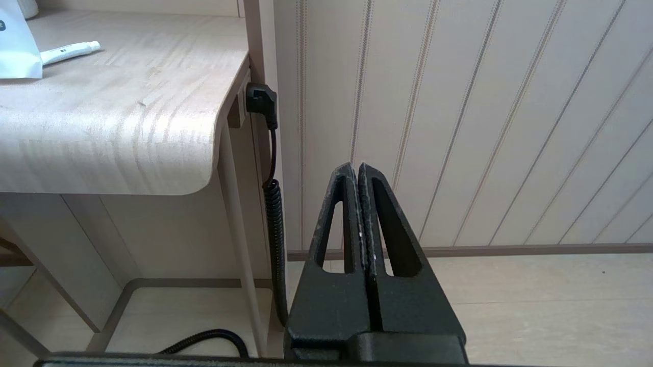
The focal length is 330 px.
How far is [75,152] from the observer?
0.239 m

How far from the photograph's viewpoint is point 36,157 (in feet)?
0.782

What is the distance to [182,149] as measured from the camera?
9.59 inches

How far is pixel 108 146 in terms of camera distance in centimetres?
24.3
